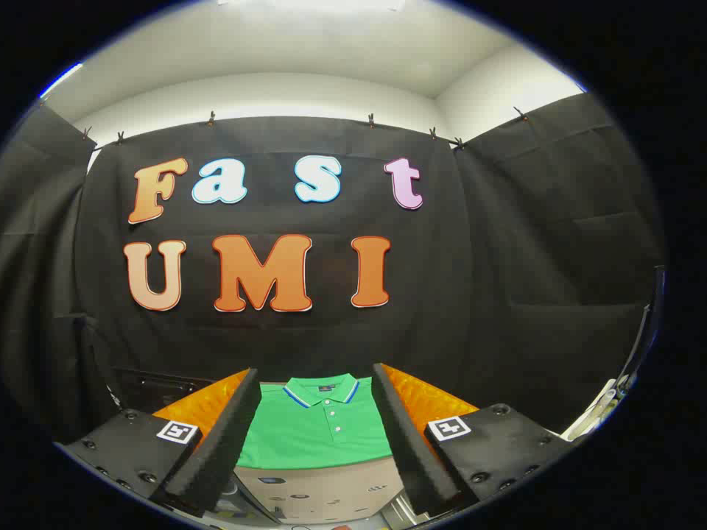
- What's the camera's distance to the spot at (249, 350)?
- Around 79.1 cm
- Give me the range from the camera to the green polo shirt at pixel (316, 434). If something is missing from the image, reply "skip".
- Around 31.2 cm
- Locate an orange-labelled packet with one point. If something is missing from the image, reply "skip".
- skip
